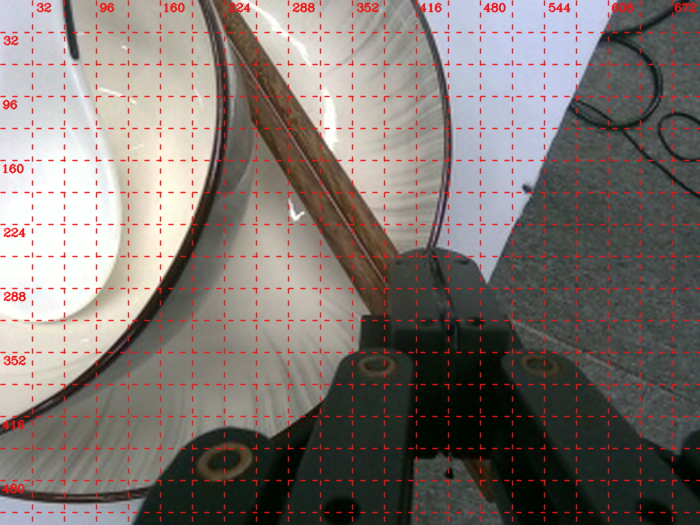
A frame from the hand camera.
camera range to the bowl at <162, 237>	133 mm.
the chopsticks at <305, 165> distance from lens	116 mm.
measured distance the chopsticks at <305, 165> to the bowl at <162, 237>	46 mm.
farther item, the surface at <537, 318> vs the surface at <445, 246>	The surface at <537, 318>.
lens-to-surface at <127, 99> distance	132 mm.
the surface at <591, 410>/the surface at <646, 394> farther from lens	The surface at <646, 394>.
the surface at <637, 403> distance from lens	746 mm.
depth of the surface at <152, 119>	133 mm.
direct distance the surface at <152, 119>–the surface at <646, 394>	861 mm.
